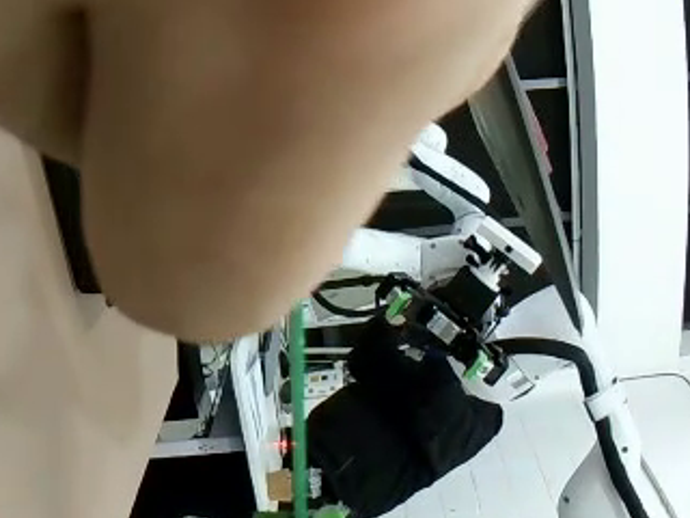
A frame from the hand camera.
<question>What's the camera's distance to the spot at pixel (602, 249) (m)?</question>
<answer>4.74</answer>
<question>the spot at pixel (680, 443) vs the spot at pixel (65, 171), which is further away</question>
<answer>spot at pixel (680, 443)</answer>
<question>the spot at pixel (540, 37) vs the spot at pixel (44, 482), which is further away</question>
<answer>spot at pixel (540, 37)</answer>
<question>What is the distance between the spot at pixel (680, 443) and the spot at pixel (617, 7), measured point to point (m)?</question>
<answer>2.53</answer>
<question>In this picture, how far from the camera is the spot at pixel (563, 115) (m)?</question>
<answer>4.74</answer>
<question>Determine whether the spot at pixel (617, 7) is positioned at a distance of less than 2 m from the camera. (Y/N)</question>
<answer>N</answer>
